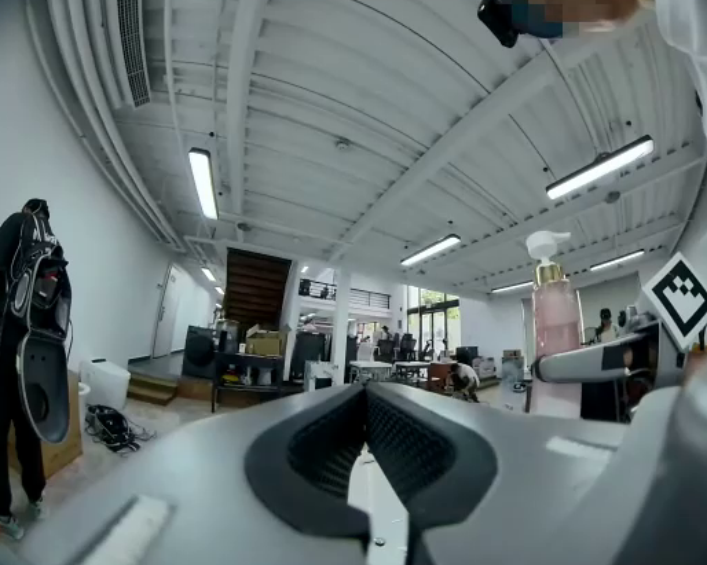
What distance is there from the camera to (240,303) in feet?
15.106

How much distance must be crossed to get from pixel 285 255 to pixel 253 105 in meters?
2.675

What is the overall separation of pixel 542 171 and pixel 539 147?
1.165ft

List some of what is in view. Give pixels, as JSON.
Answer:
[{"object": "bottle", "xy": [556, 329]}]

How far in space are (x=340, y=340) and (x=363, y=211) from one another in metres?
2.322

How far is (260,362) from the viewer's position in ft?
9.226

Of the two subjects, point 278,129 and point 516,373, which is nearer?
point 278,129

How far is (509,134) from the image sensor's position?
1.305 m

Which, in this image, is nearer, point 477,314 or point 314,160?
point 314,160

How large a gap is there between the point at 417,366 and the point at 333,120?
14.673 feet

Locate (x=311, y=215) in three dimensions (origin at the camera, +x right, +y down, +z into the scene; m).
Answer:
(-0.603, -0.960, 2.872)

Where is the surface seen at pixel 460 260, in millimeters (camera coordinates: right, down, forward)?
(2007, -422, 3620)

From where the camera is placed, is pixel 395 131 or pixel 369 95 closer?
pixel 369 95

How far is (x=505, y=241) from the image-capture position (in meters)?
2.729

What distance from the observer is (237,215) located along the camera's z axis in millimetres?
2553

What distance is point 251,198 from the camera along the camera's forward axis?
2.530 metres

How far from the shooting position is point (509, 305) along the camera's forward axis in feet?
17.523

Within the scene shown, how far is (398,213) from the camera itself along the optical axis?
2.696 meters
